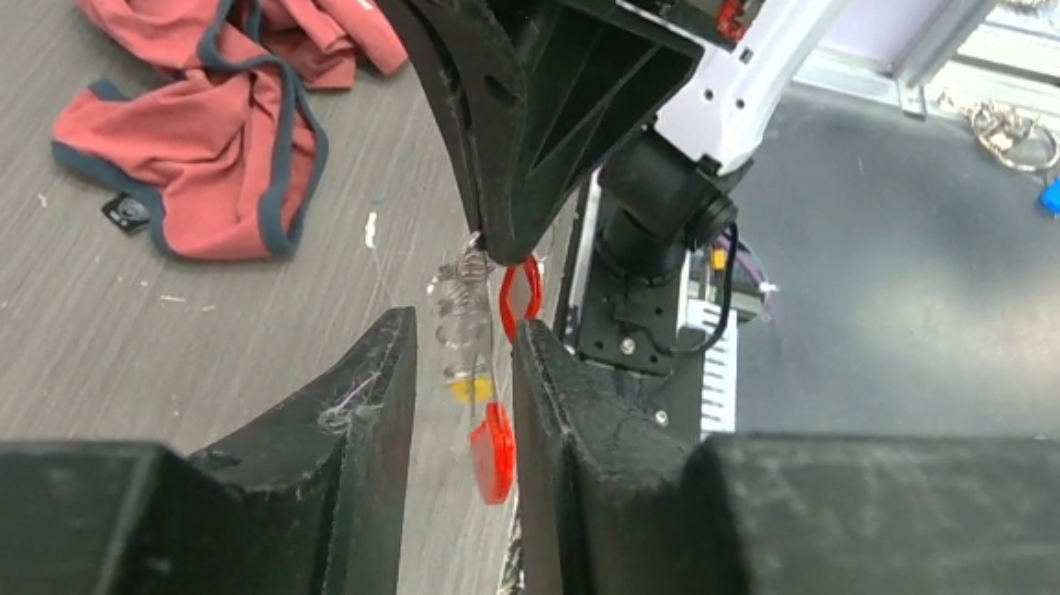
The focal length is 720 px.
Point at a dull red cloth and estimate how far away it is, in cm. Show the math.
Position in the image: (234, 10)
Edges: (77, 3), (325, 151)
Apparent size = sqrt((325 - 77)^2 + (151 - 3)^2) = 289 px
True size ≈ 24.5 cm
Depth = focal length * true size / apparent size = 720 * 24.5 / 289 = 61.0 cm
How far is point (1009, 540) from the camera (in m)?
0.032
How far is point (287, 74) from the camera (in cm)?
57.6
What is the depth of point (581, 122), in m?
0.179
